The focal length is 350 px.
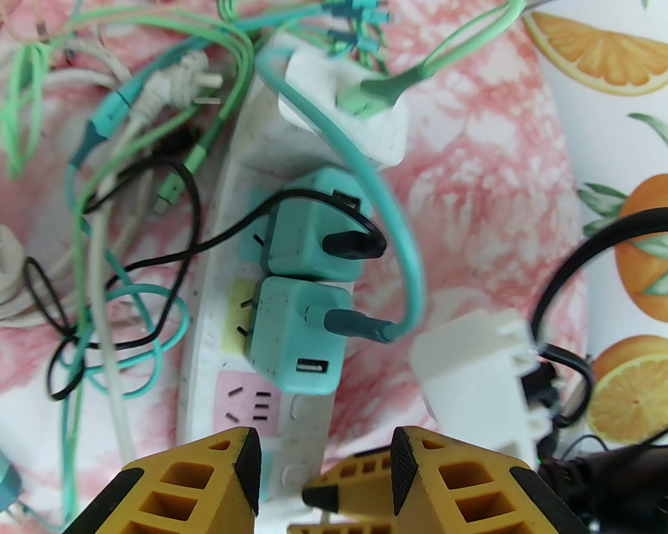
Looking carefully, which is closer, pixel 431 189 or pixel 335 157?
pixel 335 157

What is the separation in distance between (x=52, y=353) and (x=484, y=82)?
0.439 m

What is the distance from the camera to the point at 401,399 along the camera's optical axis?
24.4 cm

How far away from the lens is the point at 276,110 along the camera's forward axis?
0.107 meters

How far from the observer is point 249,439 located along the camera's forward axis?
0.080 metres

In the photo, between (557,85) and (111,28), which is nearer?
(111,28)

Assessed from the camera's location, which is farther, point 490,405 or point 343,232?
point 343,232

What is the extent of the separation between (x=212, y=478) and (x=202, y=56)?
7.02 inches

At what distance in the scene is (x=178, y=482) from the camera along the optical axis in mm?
65

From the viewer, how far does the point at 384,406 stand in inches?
9.29

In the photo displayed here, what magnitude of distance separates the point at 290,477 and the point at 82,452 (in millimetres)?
118

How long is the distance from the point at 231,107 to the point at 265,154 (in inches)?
1.97

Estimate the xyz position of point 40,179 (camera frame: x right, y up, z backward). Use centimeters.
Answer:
(-14.3, 4.5, -12.7)

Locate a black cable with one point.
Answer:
(349, 245)

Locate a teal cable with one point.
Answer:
(412, 260)

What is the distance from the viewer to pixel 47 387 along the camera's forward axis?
0.125 meters

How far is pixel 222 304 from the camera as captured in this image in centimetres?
15.0

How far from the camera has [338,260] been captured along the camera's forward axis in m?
0.124

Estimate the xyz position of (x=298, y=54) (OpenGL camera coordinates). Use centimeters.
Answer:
(-0.8, 7.4, -10.4)
